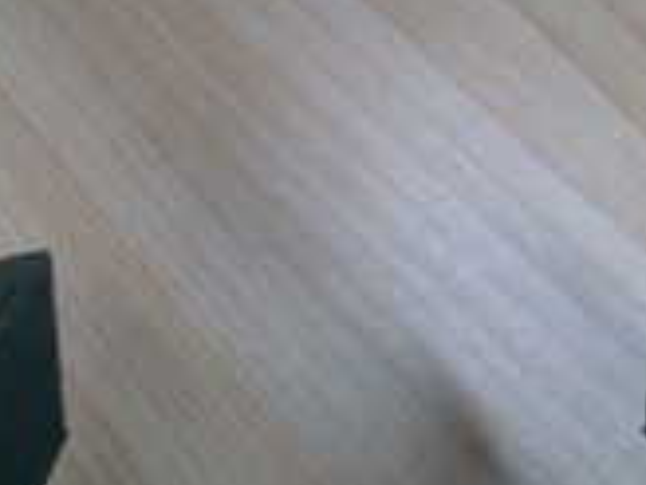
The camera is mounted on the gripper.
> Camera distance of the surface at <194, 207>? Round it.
I'd estimate 13 cm.
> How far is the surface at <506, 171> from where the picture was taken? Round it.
About 14 cm from the camera.
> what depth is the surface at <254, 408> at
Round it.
Maybe 12 cm.
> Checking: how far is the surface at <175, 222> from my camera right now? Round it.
Depth: 12 cm.
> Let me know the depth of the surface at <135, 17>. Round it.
Somewhere near 13 cm.
